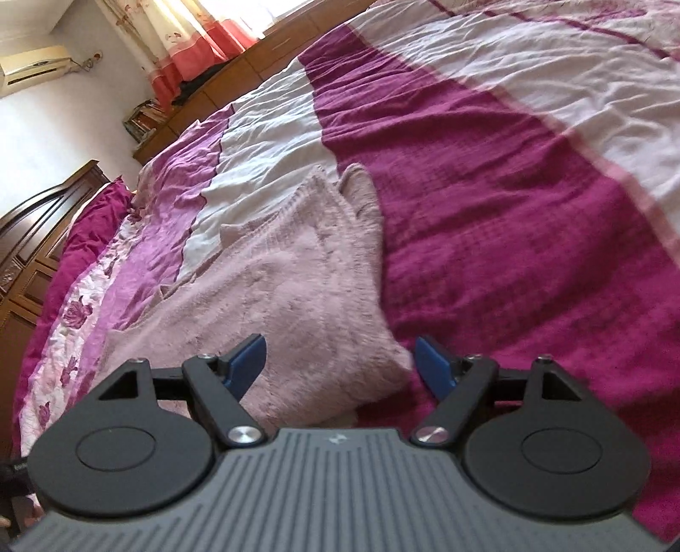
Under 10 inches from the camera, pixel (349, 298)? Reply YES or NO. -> YES
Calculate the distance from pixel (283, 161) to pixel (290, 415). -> About 13.7 inches, straight-line.
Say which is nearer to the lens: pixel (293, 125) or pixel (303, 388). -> Pixel (303, 388) is nearer the lens.
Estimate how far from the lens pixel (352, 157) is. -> Roughly 13.3 inches from the viewpoint.
